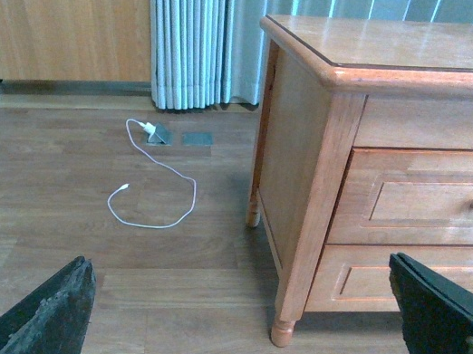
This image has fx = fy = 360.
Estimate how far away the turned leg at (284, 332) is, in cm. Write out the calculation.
True size ~ 3.8 cm
Opposite edges: (271, 329), (292, 334)
Apparent size = sqrt((292 - 271)**2 + (334 - 329)**2) = 22 px
Depth = focal length * true size / apparent size = 360 * 3.8 / 22 = 62.2 cm
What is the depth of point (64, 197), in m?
1.076
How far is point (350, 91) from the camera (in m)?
0.373
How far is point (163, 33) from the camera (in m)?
1.580
